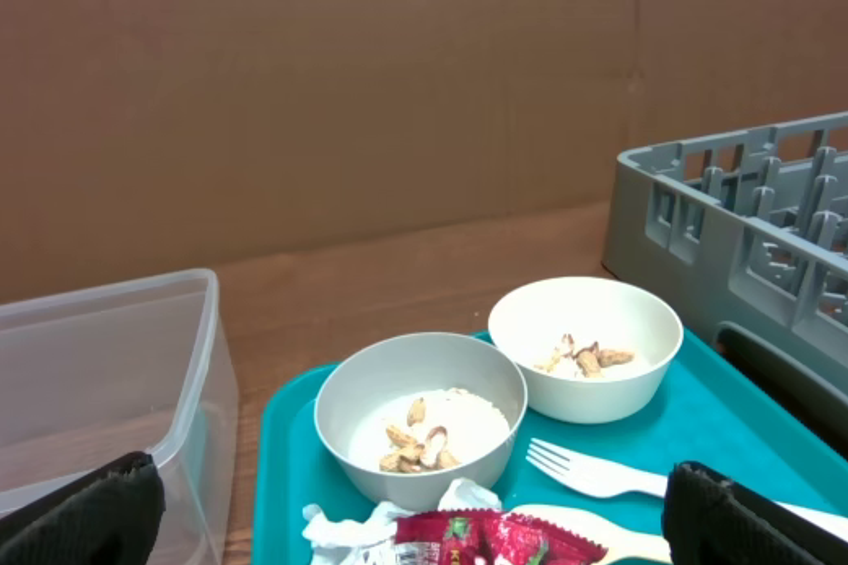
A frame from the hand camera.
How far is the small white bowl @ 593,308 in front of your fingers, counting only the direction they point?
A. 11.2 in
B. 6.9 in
A
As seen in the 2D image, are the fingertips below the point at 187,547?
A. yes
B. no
B
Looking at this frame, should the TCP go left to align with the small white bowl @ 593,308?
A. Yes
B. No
B
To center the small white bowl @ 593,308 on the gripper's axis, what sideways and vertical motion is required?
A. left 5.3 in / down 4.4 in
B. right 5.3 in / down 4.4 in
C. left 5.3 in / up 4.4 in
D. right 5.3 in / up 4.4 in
B
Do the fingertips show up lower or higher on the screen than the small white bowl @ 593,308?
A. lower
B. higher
A
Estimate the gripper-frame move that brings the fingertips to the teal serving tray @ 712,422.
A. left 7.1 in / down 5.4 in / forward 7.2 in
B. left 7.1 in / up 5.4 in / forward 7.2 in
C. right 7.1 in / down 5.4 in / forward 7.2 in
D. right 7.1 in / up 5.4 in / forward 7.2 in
C
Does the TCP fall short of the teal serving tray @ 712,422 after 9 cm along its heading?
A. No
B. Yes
B
